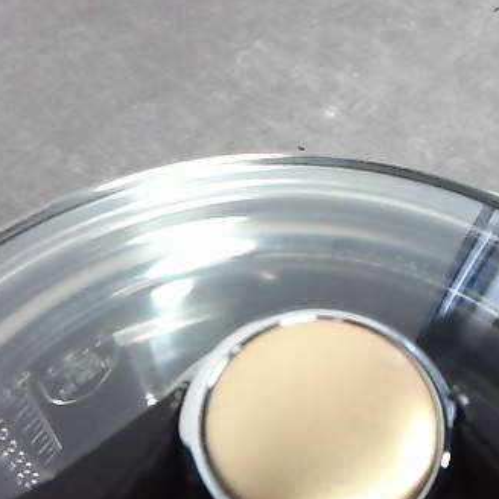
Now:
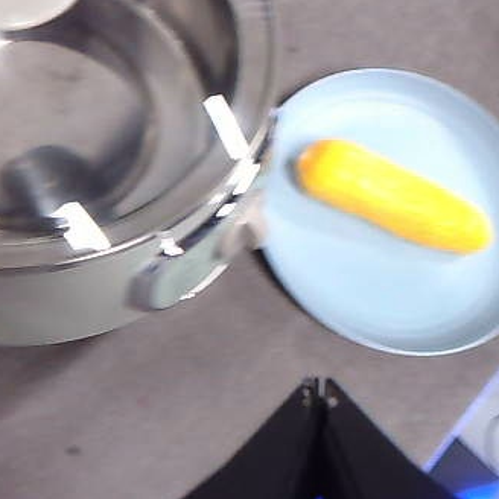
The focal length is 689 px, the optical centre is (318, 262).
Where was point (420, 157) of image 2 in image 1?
out of view
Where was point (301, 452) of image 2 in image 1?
on the gripper
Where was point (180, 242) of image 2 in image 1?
out of view
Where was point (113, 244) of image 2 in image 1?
out of view
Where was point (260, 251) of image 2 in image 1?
out of view
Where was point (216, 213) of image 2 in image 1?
out of view
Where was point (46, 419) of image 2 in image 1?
out of view
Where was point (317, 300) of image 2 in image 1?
out of view
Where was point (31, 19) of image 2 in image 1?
out of view
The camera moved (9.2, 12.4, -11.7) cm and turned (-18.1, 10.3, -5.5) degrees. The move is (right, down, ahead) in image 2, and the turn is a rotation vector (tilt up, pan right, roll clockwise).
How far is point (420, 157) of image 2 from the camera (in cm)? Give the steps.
Same point in image 1: out of view, so can't triangulate
Depth by eye ≈ 47.4 cm
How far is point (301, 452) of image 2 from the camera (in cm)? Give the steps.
Same point in image 1: it moves with the camera, so can't triangulate
Depth by eye ≈ 10.2 cm
